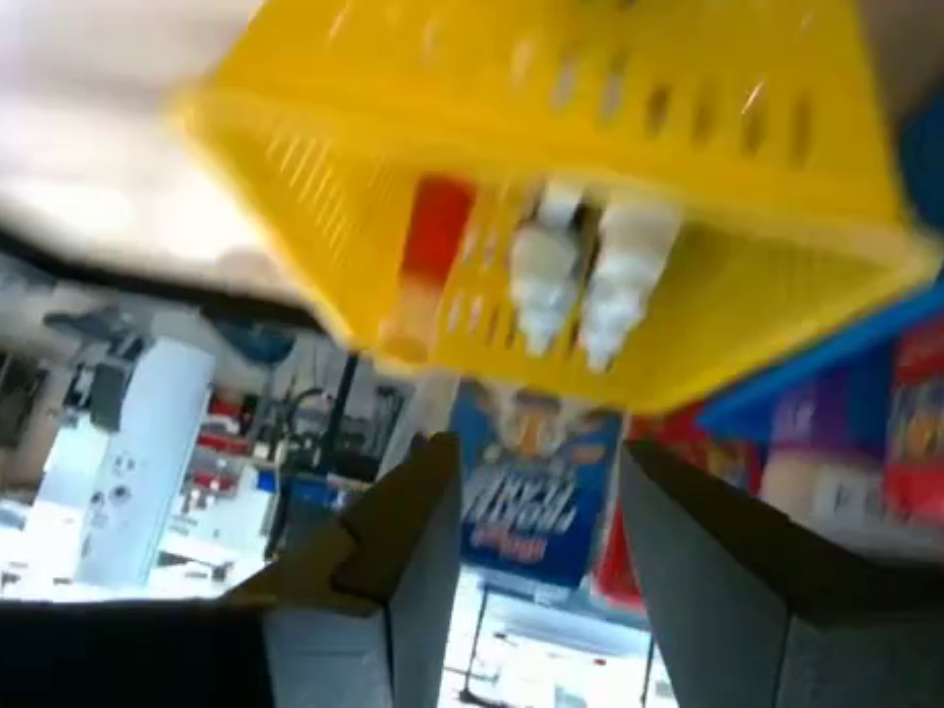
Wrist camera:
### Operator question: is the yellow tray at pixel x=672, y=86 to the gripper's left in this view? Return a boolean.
false

